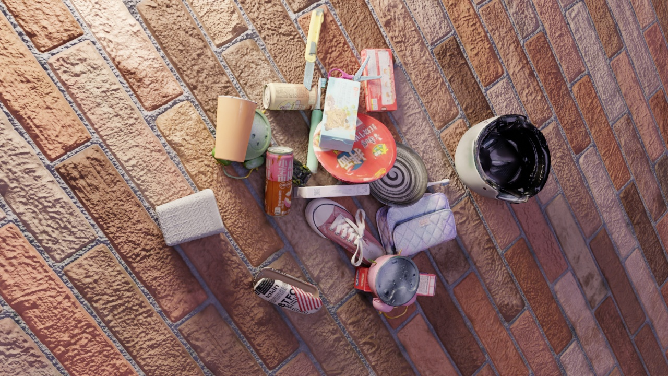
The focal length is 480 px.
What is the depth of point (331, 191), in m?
1.085
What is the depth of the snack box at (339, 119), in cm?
107.4
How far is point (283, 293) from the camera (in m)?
1.044
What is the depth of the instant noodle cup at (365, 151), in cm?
110.0
